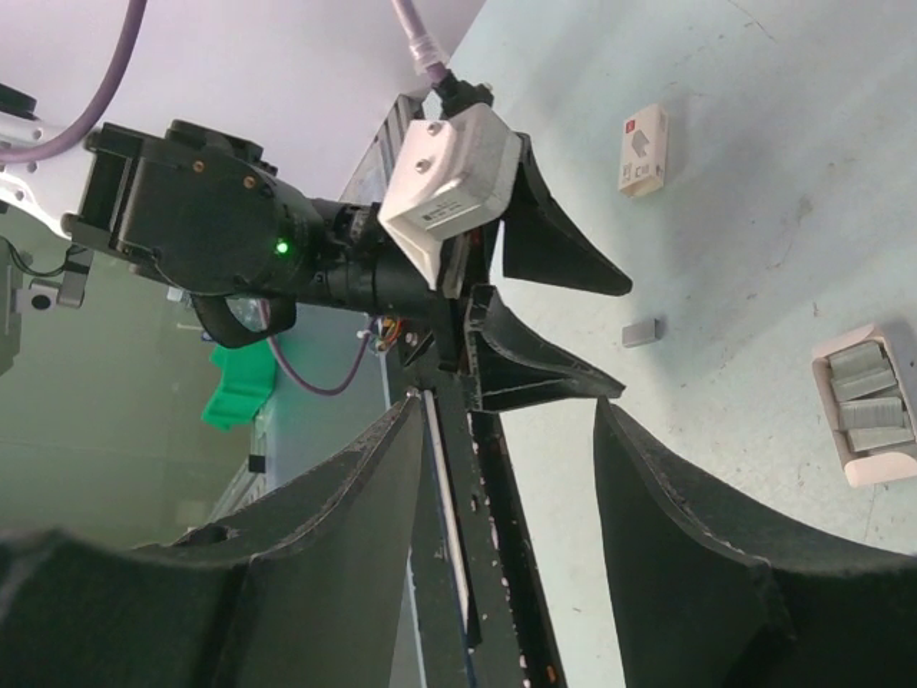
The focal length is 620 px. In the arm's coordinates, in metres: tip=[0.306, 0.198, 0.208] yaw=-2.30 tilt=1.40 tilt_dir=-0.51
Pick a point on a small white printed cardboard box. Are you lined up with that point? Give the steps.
Small white printed cardboard box: at (644, 139)
Spot straight below the gripper: (868, 497)
Error right in the picture ~ -0.081 m
Error up in the picture ~ 0.240 m
Picture right, in the arm's axes = (cos(yaw), sin(yaw)) = (cos(-2.30), sin(-2.30)) = (-0.666, -0.746)
Picture up, in the arm's axes = (-sin(yaw), cos(yaw)) = (0.746, -0.666)
Move = error right * picture right + error up * picture up = -0.081 * (-0.666, -0.746) + 0.240 * (0.746, -0.666) = (0.233, -0.099) m
Target = tip + move = (0.306, 0.198) + (0.233, -0.099) = (0.539, 0.099) m
Length of the move = sqrt(0.233**2 + (-0.099)**2) = 0.253 m
Lined up (within 0.02 m)? 0.253 >= 0.02, so no
